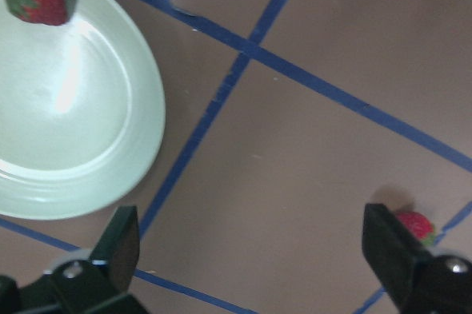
> sideways move needed to align with the plate at (62, 102) in metres? Format: JSON Count right as positive.
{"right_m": -0.129}
> how far left-right is the strawberry at (35, 0) relative to the hand
Use metres. Format: JSON Positive means right.
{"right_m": -0.121}
> Tell me how much farther the gripper must advance to line up with the strawberry at (35, 0). Use metres. Format: JSON
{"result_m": 0.075}
> Which vertical adjustment, up or down in the camera picture, aims the jaws straight at the strawberry at (35, 0)? Format: JSON
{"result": "up"}
> Which way, up or down in its own camera frame, should the end effector shift to point directly at the plate at (62, 102)? Format: JSON
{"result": "up"}
